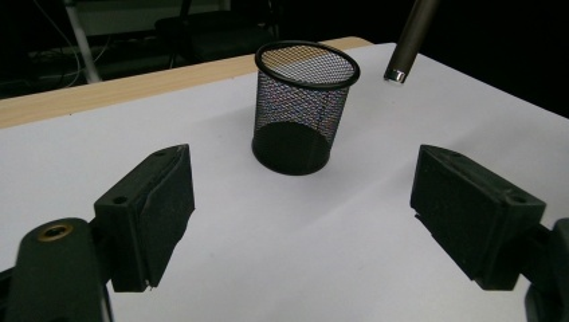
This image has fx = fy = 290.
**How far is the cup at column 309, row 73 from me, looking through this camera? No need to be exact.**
29 centimetres

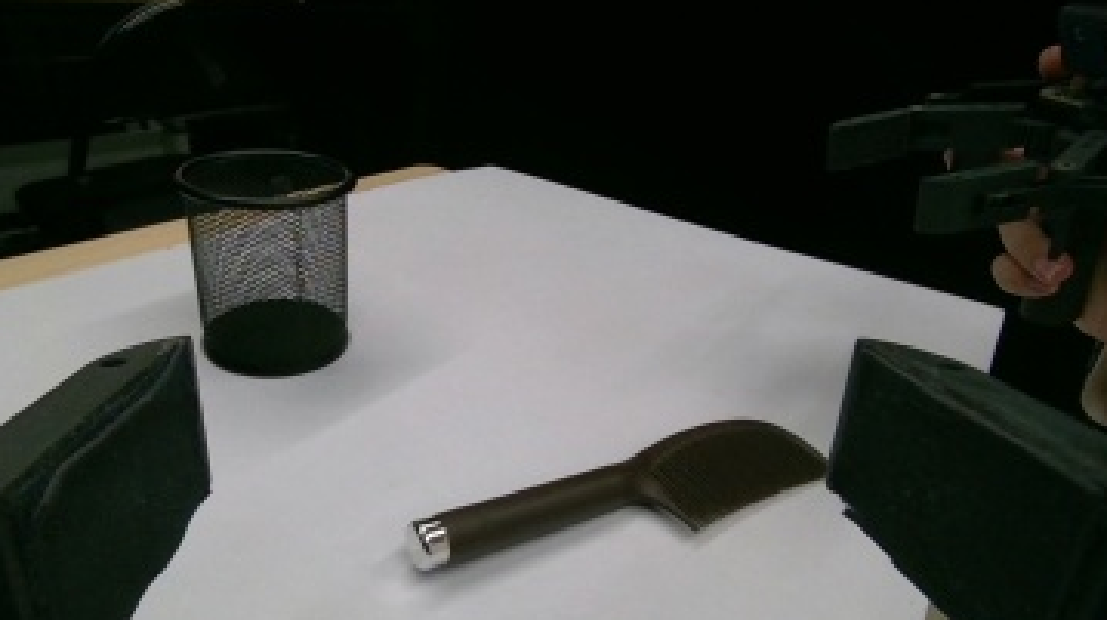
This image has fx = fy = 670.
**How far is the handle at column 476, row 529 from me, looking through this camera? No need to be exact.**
25 centimetres

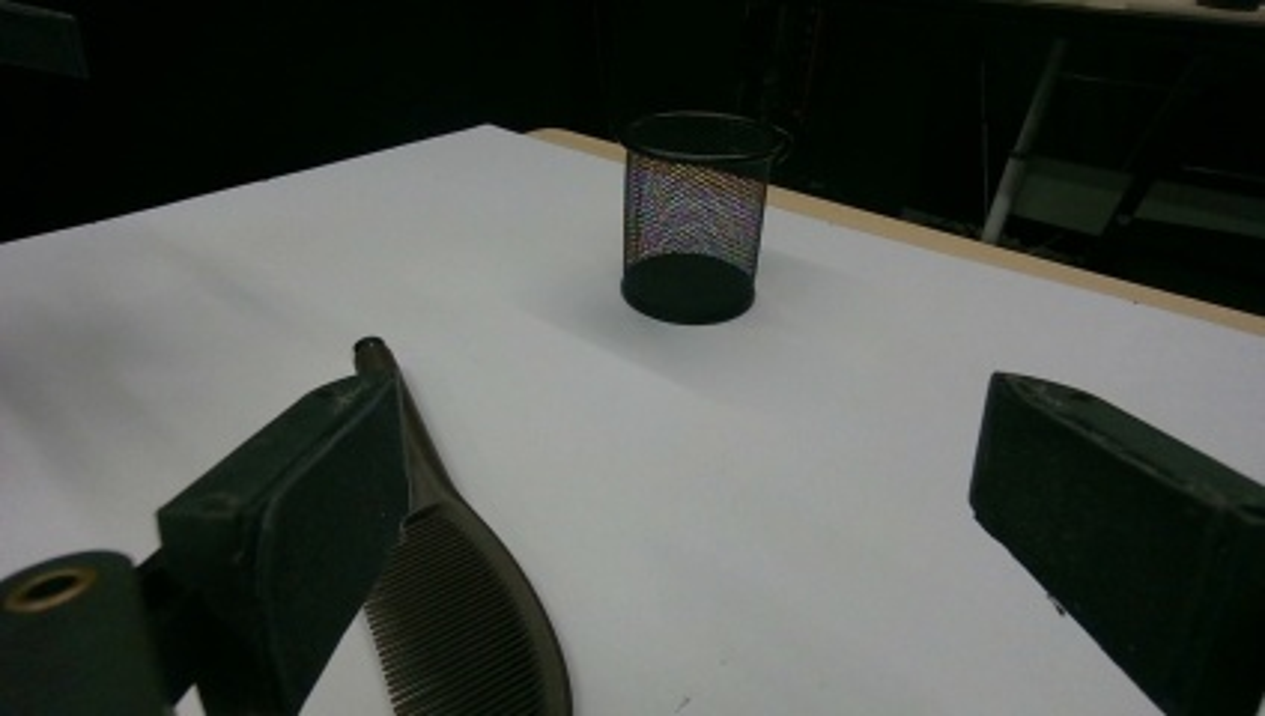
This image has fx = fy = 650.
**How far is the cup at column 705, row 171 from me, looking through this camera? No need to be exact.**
32 centimetres

